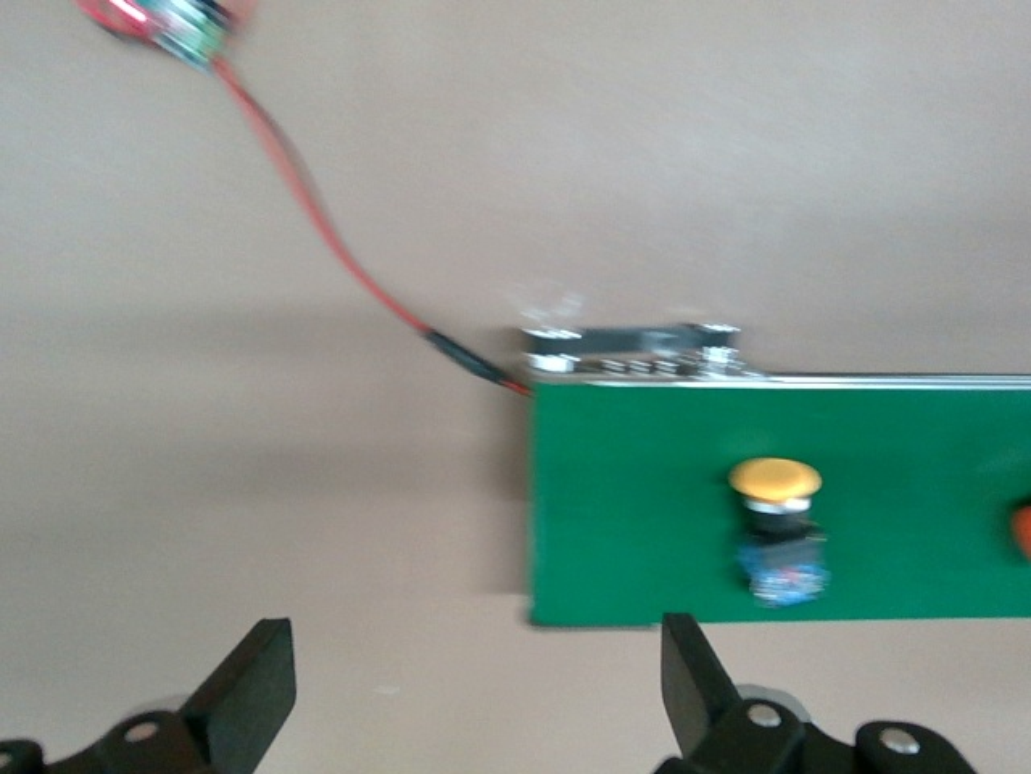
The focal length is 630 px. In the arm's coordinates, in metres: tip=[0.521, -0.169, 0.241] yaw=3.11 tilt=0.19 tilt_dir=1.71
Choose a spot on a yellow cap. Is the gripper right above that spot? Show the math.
Yellow cap: at (770, 479)
Where the gripper would land: (491, 388)
Offset right in the picture ≈ 0.153 m
Offset up in the picture ≈ -0.036 m
Picture right, in the arm's axes = (cos(yaw), sin(yaw)) = (cos(3.11), sin(3.11)) = (-1.000, 0.032)
Picture up, in the arm's axes = (-sin(yaw), cos(yaw)) = (-0.032, -1.000)
Move = offset right × picture right + offset up × picture up = 0.153 × (-1.000, 0.032) + (-0.036) × (-0.032, -1.000) = (-0.152, 0.041) m
New position = tip + move = (0.521, -0.169) + (-0.152, 0.041) = (0.369, -0.128) m
Distance to move = √((-0.152)² + 0.041²) = 0.157 m
Lined up (within 0.02 m)? 0.157 ≥ 0.02, so no
